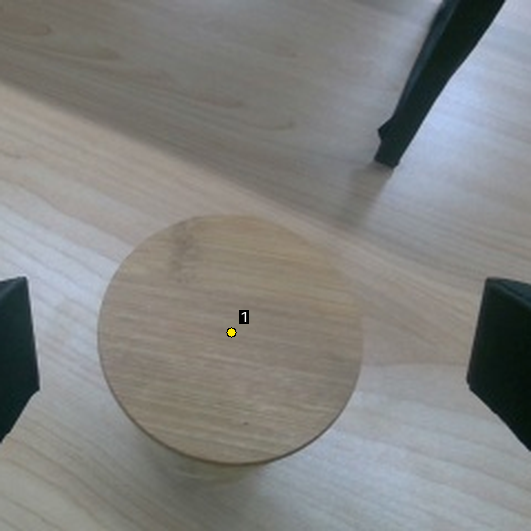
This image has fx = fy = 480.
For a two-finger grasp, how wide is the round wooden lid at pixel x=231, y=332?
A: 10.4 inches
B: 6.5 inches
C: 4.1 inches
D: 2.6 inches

D

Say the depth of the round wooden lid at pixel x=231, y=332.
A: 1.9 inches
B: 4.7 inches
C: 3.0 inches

B

